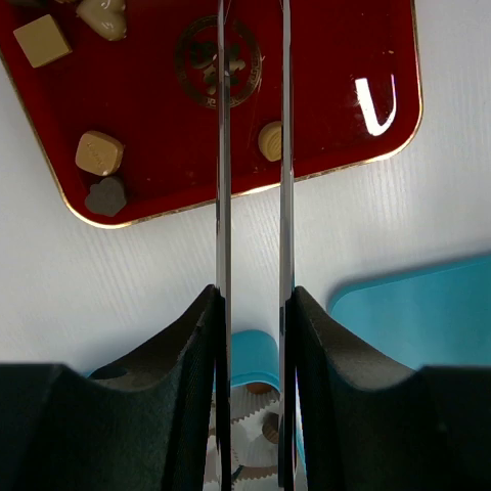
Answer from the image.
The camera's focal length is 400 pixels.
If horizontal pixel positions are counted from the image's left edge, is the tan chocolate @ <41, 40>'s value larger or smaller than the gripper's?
Smaller

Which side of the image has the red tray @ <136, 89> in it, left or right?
Left

